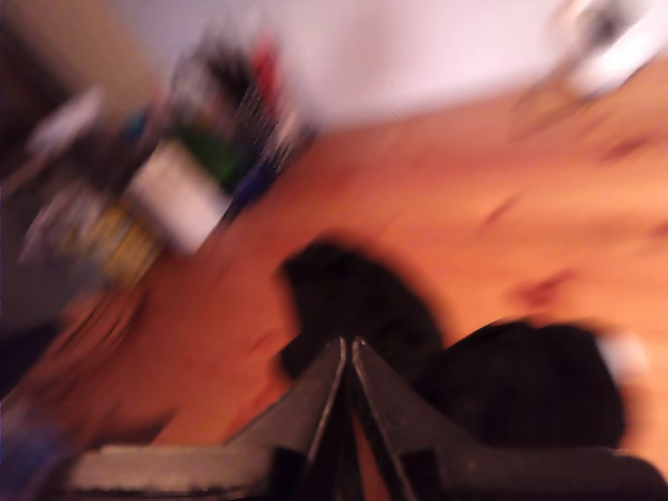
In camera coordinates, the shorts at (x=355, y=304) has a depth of 51.1 centimeters.
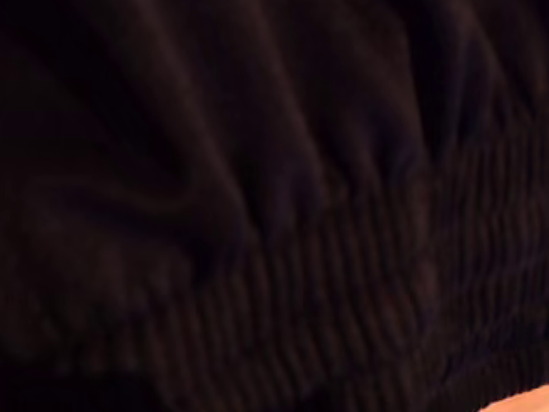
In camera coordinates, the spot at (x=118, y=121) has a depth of 11.2 centimeters.
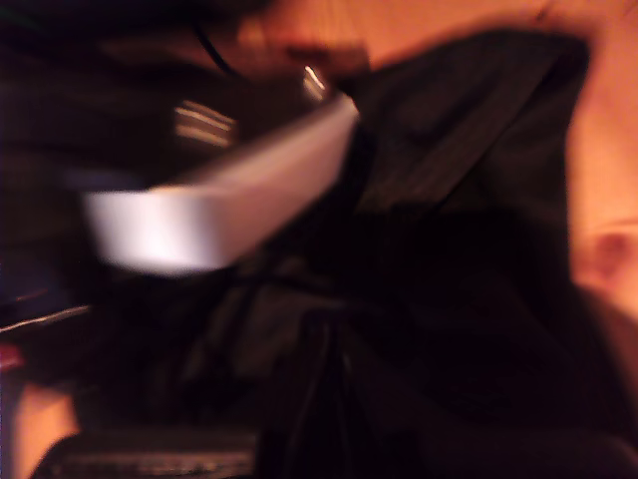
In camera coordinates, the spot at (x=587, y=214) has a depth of 21.4 centimeters.
